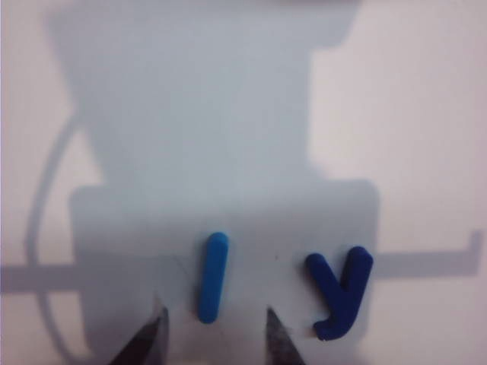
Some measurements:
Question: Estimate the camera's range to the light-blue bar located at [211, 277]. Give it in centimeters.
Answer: 12.1 cm.

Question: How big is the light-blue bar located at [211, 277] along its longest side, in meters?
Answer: I make the light-blue bar located at [211, 277] about 0.034 m.

